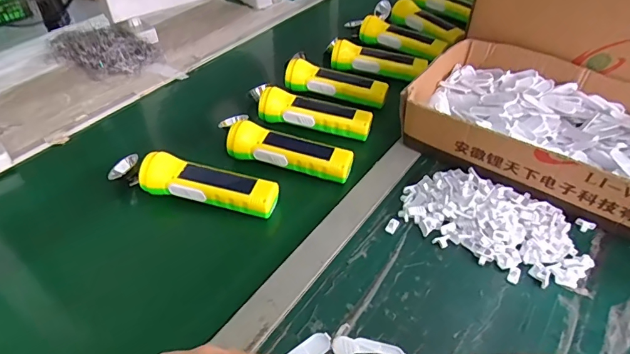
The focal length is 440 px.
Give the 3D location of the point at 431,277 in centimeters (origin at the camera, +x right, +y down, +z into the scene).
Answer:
(12.3, 10.6, 46.5)

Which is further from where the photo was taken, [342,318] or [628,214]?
[628,214]

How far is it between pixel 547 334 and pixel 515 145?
207 millimetres

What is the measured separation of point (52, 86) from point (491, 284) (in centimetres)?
74.3

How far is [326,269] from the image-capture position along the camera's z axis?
467 millimetres

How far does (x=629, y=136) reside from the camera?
0.57 m

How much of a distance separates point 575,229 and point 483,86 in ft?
0.83

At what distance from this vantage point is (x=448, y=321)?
429 mm

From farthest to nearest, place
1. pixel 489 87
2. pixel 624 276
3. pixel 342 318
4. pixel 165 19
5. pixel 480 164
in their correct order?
pixel 165 19
pixel 489 87
pixel 480 164
pixel 624 276
pixel 342 318

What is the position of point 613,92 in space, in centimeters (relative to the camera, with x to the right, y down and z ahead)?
(43.6, -12.4, 64.3)

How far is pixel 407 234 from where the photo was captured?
50.6cm

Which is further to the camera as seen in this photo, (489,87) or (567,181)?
(489,87)

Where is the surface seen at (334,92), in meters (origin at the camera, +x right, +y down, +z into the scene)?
(0.032, -0.135, 0.706)

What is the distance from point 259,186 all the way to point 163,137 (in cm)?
57.2

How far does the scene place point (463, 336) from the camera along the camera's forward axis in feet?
1.36

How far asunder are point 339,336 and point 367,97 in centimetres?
39.9

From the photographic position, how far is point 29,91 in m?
0.73

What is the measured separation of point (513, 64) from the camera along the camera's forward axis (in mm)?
707

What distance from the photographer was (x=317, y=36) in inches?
44.90

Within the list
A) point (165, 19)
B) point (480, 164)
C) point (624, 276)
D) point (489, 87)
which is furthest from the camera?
point (165, 19)

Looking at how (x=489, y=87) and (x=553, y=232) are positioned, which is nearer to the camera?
(x=553, y=232)

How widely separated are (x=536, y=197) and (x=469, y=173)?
83 mm

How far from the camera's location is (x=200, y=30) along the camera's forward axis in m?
0.90
